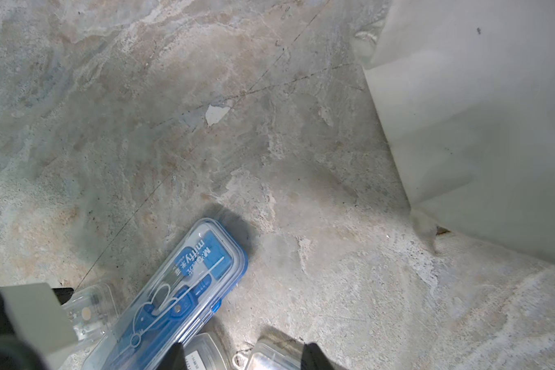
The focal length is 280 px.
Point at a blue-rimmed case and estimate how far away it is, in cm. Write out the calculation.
Location: (176, 303)
Edge pixels: (133, 300), (184, 342)
Span in pixels = sqrt((184 - 133)^2 + (342 - 300)^2) = 66 px
Physical span ≈ 5.2 cm
Depth = focal length * physical span / span in pixels = 280 * 5.2 / 66 = 22.1 cm
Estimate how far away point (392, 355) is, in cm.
18.1
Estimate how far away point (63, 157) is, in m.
0.26
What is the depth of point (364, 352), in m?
0.18
